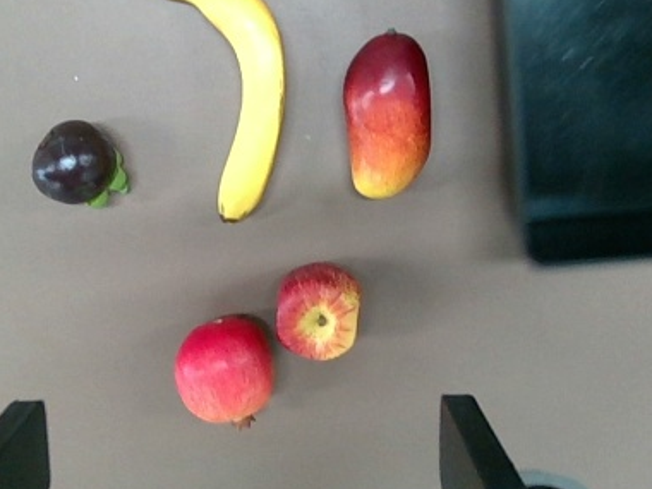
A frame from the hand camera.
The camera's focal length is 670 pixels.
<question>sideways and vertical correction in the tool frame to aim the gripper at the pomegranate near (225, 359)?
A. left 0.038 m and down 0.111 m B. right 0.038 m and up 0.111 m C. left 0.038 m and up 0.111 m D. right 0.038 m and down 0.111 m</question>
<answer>A. left 0.038 m and down 0.111 m</answer>
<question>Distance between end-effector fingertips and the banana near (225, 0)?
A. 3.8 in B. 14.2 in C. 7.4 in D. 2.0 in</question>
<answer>B. 14.2 in</answer>
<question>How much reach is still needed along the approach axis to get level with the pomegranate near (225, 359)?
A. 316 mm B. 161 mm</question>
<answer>A. 316 mm</answer>
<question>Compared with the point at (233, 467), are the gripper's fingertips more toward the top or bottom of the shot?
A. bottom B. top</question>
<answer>B. top</answer>
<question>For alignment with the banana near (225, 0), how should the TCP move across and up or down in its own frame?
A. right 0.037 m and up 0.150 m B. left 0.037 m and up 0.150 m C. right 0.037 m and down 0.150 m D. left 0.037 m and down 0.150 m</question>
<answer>B. left 0.037 m and up 0.150 m</answer>
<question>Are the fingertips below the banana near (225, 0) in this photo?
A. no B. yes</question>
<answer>B. yes</answer>
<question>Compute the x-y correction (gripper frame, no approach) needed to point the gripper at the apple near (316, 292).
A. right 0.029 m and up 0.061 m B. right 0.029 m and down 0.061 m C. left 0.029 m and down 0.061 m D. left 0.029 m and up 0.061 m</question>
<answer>B. right 0.029 m and down 0.061 m</answer>
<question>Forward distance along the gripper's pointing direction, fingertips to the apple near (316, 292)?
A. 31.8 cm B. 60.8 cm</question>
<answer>A. 31.8 cm</answer>
